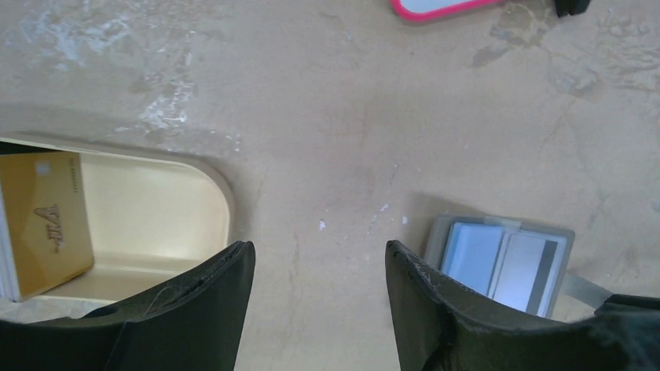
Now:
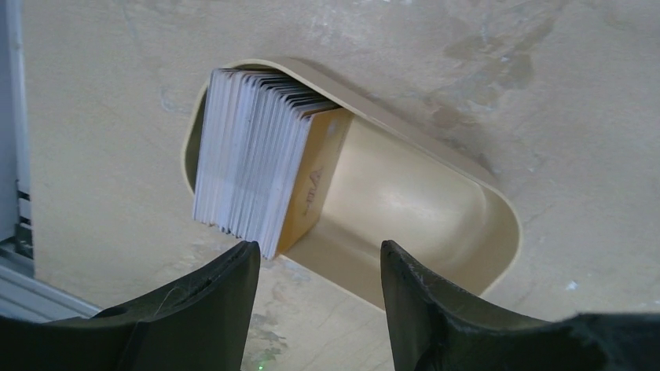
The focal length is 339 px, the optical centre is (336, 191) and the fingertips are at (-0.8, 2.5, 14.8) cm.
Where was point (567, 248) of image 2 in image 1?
[299, 197]
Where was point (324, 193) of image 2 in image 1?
[83, 232]
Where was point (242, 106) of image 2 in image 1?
out of view
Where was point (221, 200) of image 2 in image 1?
out of view
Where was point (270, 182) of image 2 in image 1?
out of view
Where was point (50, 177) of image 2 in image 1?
out of view
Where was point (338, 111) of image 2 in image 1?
[44, 154]
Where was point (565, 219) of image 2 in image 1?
[283, 176]
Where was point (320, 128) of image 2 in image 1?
[16, 169]
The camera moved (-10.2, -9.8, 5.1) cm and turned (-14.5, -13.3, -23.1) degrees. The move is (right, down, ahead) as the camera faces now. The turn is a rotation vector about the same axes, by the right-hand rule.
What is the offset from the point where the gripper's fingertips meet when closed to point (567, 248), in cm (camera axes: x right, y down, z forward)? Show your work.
Match in image 1: (299, 197)
Lens distortion: small
Without the rotation = (299, 197) rotated by (14.5, 13.3, 23.1) degrees = (395, 112)
Disparity in x = 395 - 567 = -172 px
Pixels from centre = 395 - 336 = 59 px
Depth = (focal length * move right - pixels from centre * move ahead) / disparity = (339 * (-10.2) - 59 * 5.1) / (-172) = (-3457.8 - 300.9) / (-172) = -3758.7 / (-172) = 21.9 cm
Right of the camera ~ 15.1 cm
Down from the camera ~ 3.8 cm
From the fingertips = (right, down, depth) - fingertips = (15.1, 3.8, 21.9) - (-0.8, 2.5, 14.8) = (15.9, 1.3, 7.1) cm
Between the fingers? no
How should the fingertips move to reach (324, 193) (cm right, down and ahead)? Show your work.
Match in image 1: (83, 232)
Lens distortion: small
Without the rotation = (83, 232) rotated by (14.5, 13.3, 23.1) degrees = (201, 69)
Disparity in y = 69 - 193 = -124 px
Pixels from centre = 69 - 191 = -122 px
Depth = (focal length * move down - pixels from centre * move ahead) / disparity = (339 * (-9.8) - (-122) * 5.1) / (-124) = (-3322.2 - (-622.2)) / (-124) = -2700 / (-124) = 21.8 cm
Right of the camera = (x - centre x) * depth / focal length = (324 - 336) * 21.8 / 339 = -0.8 cm
Down from the camera = (y - centre y) * depth / focal length = (193 - 191) * 21.8 / 339 = 0.1 cm
From the fingertips = (right, down, depth) - fingertips = (-0.8, 0.1, 21.8) - (-0.8, 2.5, 14.8) = (0.0, -2.4, 7.0) cm
Between the fingers? no
